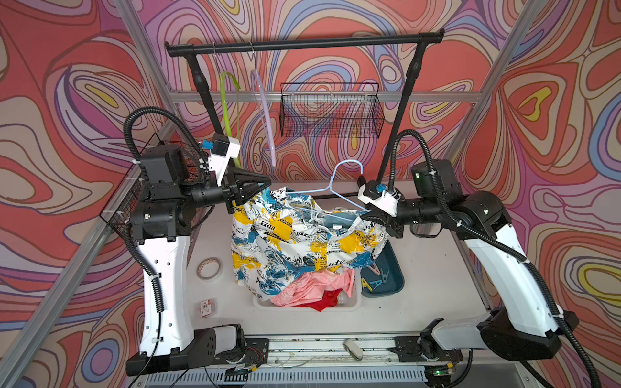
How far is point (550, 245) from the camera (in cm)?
65.9
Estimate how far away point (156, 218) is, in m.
0.38
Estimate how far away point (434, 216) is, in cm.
46.3
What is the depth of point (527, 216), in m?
0.73
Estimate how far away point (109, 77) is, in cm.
65.7
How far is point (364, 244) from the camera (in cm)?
67.6
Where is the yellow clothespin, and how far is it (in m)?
(364, 284), 0.871 m
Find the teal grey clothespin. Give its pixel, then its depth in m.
(384, 276), 0.890 m
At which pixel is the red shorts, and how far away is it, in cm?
(330, 298), 77.4 cm
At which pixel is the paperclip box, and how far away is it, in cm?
(208, 306), 81.4 cm
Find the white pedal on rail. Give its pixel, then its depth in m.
(356, 351), 0.718 m
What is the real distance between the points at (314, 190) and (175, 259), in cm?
29.2
